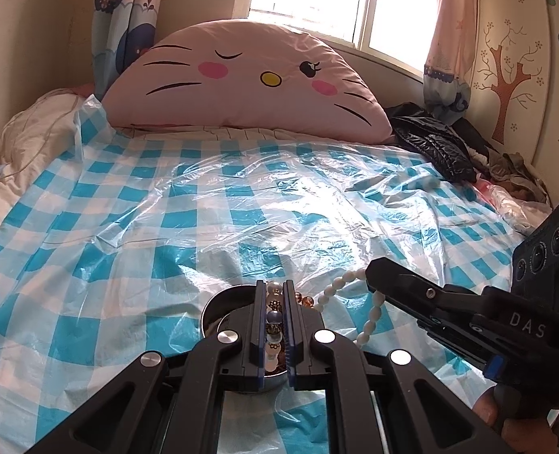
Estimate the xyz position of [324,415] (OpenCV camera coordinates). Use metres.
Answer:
(0.041, 0.163, 0.169)

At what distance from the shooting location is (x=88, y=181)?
403 mm

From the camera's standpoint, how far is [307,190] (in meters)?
0.521

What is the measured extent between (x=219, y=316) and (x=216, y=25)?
0.910m

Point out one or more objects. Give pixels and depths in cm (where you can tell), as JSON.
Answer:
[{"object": "pink cat-face pillow", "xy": [248, 84], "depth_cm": 71.3}, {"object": "amber bead bracelet", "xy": [305, 300]}, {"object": "round dark tin", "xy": [218, 310], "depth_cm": 22.1}, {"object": "white bead bracelet", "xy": [371, 314]}]

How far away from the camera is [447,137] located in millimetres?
860

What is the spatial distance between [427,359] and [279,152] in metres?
0.622

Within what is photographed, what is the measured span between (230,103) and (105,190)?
1.657 feet

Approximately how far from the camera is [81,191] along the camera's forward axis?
0.372 metres

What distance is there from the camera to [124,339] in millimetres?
186

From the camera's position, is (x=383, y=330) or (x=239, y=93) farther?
(x=239, y=93)

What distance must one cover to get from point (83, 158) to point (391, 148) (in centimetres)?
98.3

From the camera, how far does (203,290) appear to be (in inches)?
10.21

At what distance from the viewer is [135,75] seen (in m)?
0.580

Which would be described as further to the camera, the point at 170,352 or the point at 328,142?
the point at 328,142

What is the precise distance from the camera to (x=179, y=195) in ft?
1.434

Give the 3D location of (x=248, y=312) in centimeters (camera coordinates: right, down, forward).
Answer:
(-1.3, 3.5, 9.7)

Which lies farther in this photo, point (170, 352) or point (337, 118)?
point (337, 118)
